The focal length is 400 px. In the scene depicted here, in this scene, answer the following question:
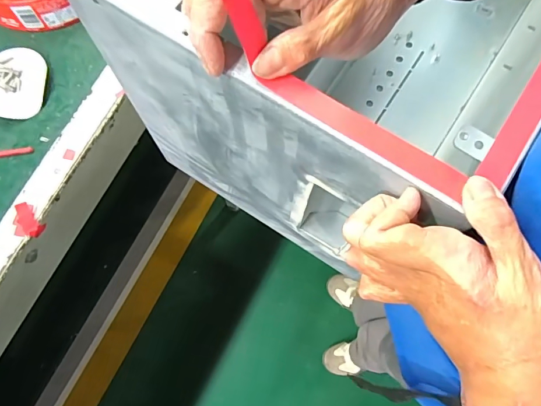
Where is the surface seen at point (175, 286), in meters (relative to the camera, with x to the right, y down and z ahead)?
(-0.288, 0.254, 1.174)

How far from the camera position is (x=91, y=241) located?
45.84 inches

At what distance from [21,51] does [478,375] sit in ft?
2.205

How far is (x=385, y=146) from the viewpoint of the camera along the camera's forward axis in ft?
0.747

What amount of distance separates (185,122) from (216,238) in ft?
2.857

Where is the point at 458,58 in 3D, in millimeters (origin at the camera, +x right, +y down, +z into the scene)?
(269, -204, 609)

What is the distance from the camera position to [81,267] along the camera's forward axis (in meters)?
1.161

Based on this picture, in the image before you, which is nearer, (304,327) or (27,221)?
(27,221)

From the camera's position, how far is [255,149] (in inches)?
12.61

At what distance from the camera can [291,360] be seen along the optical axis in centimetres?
118.1

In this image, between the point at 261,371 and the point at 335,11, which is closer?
the point at 335,11

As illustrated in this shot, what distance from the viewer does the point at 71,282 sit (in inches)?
45.38

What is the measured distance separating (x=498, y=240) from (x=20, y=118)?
0.598 metres

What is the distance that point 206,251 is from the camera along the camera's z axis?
120.7 centimetres

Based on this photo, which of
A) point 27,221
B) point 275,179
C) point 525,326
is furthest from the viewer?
point 27,221

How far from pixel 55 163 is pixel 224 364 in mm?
834

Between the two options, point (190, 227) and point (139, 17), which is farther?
point (190, 227)

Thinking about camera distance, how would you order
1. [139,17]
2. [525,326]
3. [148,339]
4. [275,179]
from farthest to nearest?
[148,339]
[275,179]
[139,17]
[525,326]

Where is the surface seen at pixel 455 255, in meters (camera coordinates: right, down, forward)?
(0.093, 0.027, 0.205)

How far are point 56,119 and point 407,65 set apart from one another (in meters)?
0.499

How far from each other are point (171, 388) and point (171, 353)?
100mm

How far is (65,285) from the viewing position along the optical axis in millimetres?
1143

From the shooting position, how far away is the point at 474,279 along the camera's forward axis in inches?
8.00
